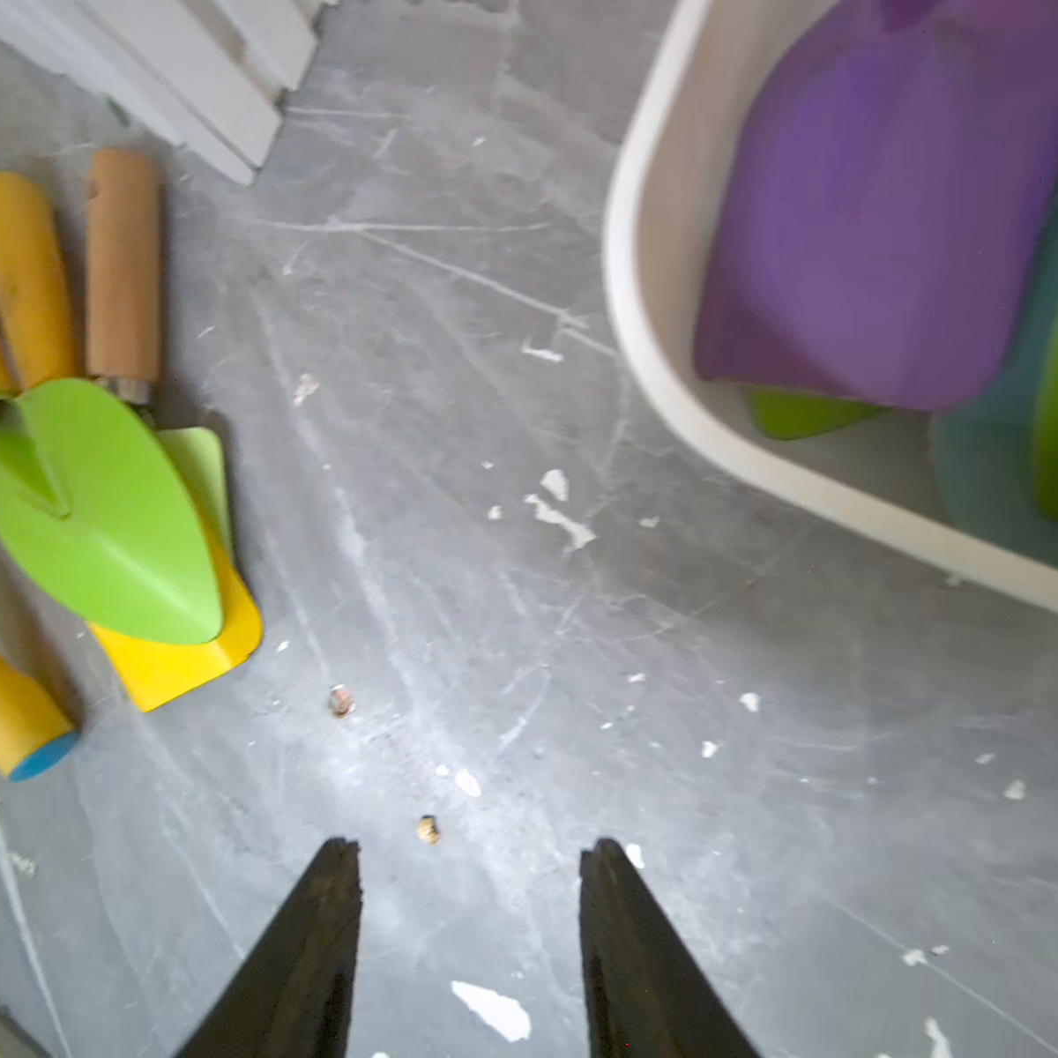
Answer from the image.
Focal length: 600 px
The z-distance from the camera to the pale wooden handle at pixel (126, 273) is 21.3 cm.
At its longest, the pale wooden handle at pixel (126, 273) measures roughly 7.8 cm.
